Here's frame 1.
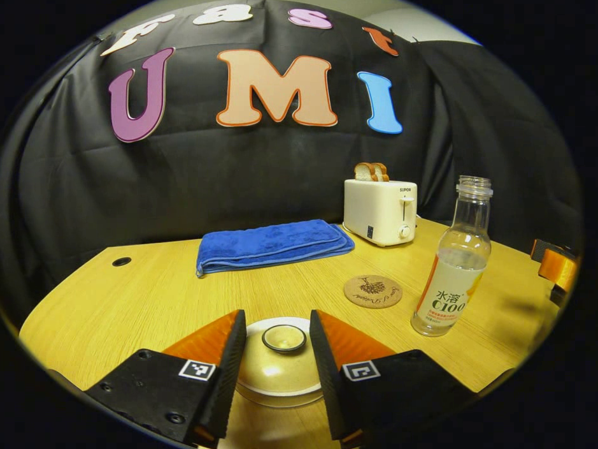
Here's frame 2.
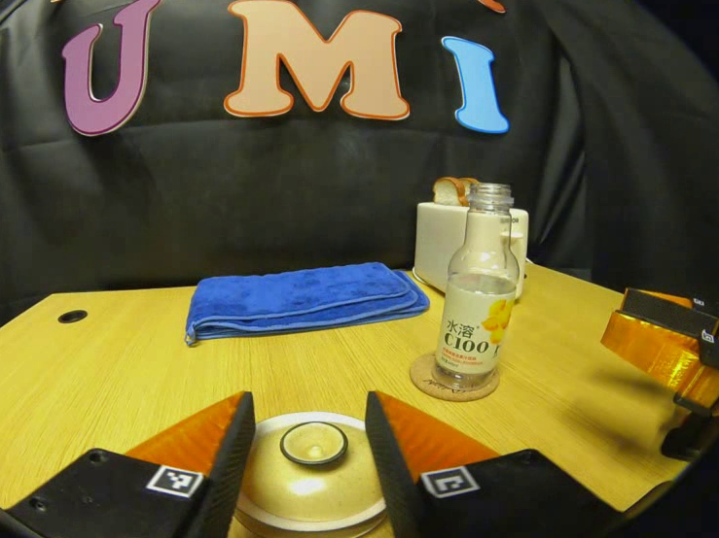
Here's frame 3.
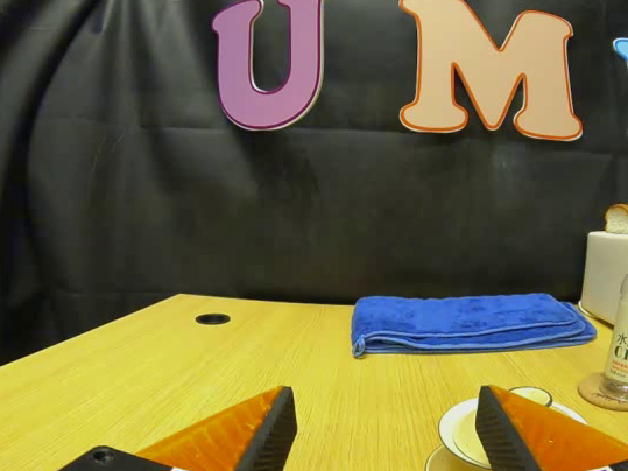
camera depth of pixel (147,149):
64.1cm.
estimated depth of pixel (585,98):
50.2cm.
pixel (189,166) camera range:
64.9cm.
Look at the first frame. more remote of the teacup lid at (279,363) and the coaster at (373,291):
The coaster.
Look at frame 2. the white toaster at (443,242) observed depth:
50.5cm.
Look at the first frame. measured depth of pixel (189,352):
7.0cm.
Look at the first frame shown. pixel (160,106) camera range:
34.7cm.
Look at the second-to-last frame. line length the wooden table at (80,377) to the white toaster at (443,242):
55.0cm.
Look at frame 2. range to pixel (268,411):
22.4cm.
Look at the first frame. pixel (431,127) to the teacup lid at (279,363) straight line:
89.6cm.
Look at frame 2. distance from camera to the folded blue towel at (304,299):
42.4cm.
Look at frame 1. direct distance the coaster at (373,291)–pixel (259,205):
38.8cm.
